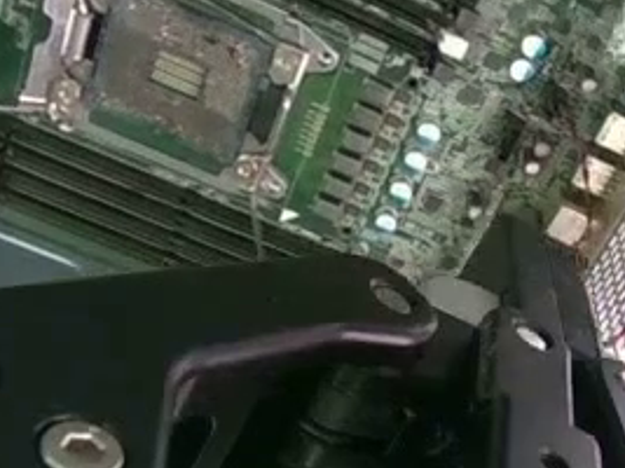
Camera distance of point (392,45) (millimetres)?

340 mm.

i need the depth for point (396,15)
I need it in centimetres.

Roughly 33.3 cm from the viewpoint.

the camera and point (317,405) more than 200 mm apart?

no

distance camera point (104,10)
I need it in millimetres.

351 mm.

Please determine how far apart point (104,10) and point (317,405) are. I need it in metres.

Best guess: 0.272 m.

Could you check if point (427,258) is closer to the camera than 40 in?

yes

